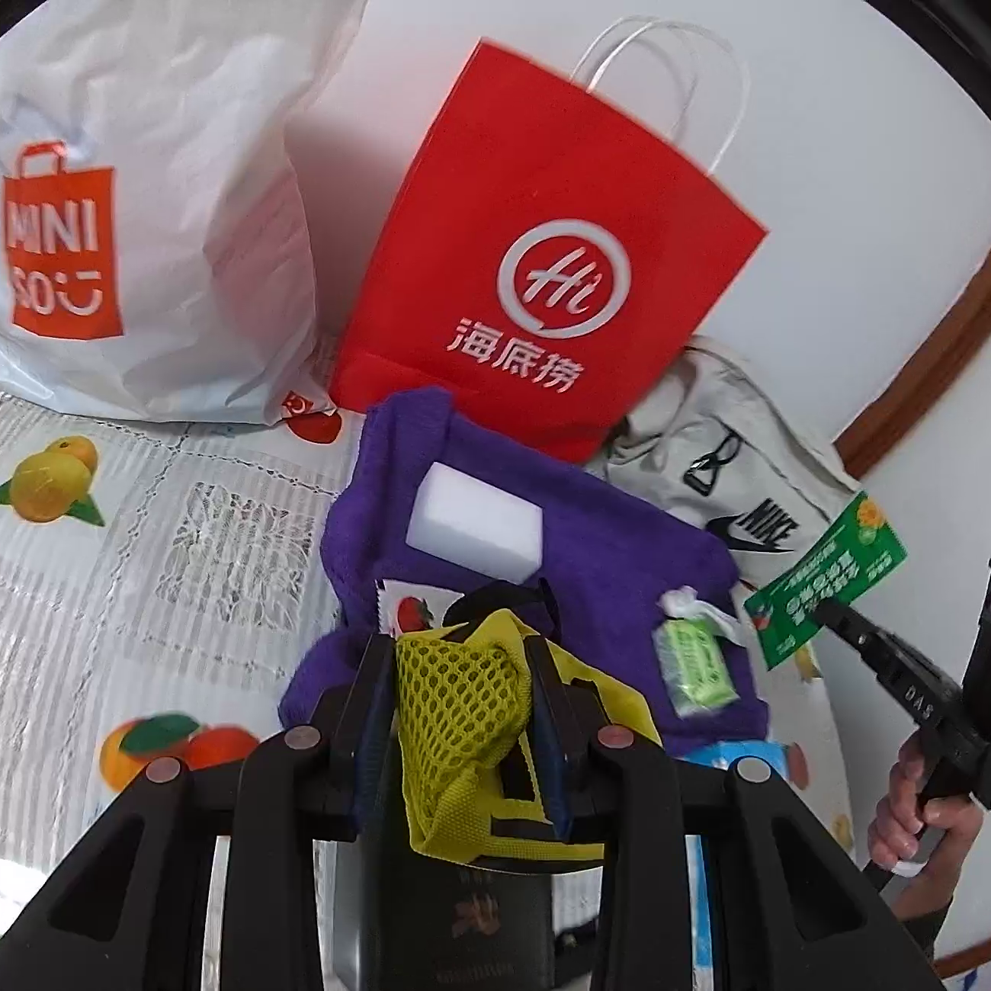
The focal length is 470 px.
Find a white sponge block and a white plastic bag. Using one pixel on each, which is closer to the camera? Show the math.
White sponge block: pixel (466, 521), depth ≈ 27.5 cm
White plastic bag: pixel (144, 280), depth ≈ 14.7 cm
Compare the depths: 14.7 < 27.5
Closer to the camera: white plastic bag
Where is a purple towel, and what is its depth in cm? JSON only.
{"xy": [614, 552], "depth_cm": 37.1}
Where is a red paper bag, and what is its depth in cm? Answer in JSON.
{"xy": [550, 256], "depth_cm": 24.3}
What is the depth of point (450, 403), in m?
0.31
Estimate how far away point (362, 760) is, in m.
0.07
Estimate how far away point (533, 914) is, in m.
0.13
